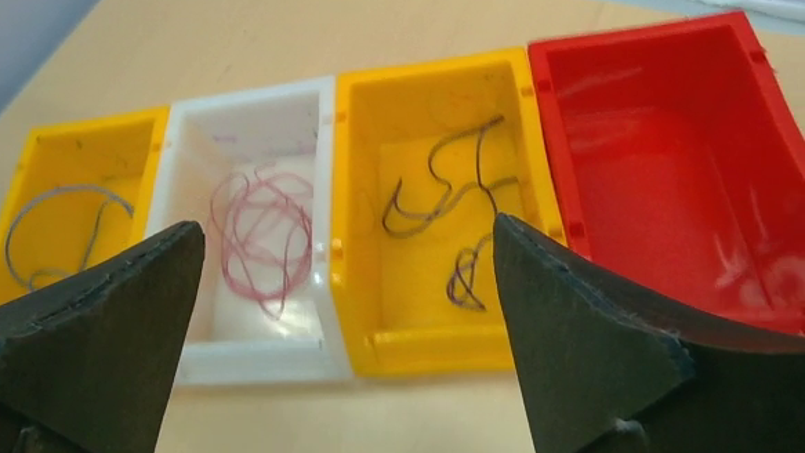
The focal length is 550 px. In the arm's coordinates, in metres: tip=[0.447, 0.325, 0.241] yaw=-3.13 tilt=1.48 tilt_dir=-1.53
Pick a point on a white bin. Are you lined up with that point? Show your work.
White bin: at (222, 138)
Spot straight below the gripper: (447, 389)
Offset right in the image ≈ -0.143 m
Offset up in the image ≈ 0.172 m
Image right, in the arm's axes = (cos(yaw), sin(yaw)) = (cos(-3.13), sin(-3.13)) = (-1.000, -0.012)
Image up, in the arm's axes = (-sin(yaw), cos(yaw)) = (0.012, -1.000)
Move = offset right * image right + offset up * image up = -0.143 * (-1.000, -0.012) + 0.172 * (0.012, -1.000) = (0.145, -0.170) m
Goal = tip + move = (0.447, 0.325) + (0.145, -0.170) = (0.592, 0.155) m
Distance to move = sqrt(0.145^2 + (-0.170)^2) = 0.223 m
Lined up (within 0.02 m)? 0.223 >= 0.02, so no
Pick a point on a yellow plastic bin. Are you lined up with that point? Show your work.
Yellow plastic bin: at (438, 138)
Spot straight below the gripper: (447, 389)
Offset right in the image ≈ 0.010 m
Offset up in the image ≈ 0.169 m
Image right, in the arm's axes = (cos(yaw), sin(yaw)) = (cos(-3.13), sin(-3.13)) = (-1.000, -0.012)
Image up, in the arm's axes = (-sin(yaw), cos(yaw)) = (0.012, -1.000)
Move = offset right * image right + offset up * image up = 0.010 * (-1.000, -0.012) + 0.169 * (0.012, -1.000) = (-0.008, -0.169) m
Goal = tip + move = (0.447, 0.325) + (-0.008, -0.169) = (0.439, 0.156) m
Distance to move = sqrt((-0.008)^2 + (-0.169)^2) = 0.169 m
Lined up (within 0.02 m)? 0.169 >= 0.02, so no
